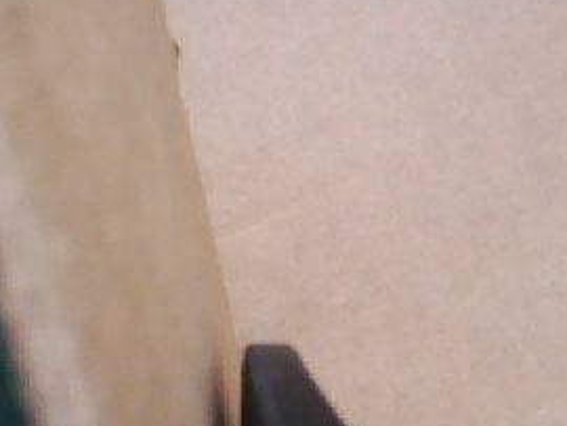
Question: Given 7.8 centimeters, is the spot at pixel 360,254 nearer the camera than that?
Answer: No.

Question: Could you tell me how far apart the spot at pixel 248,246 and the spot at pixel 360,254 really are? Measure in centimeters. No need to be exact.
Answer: 2 centimeters.

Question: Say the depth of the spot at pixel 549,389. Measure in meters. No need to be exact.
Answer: 0.20 meters.

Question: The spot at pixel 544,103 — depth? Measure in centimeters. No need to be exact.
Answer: 20 centimeters.

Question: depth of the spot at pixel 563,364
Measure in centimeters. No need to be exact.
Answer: 21 centimeters.

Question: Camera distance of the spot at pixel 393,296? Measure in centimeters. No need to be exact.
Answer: 20 centimeters.

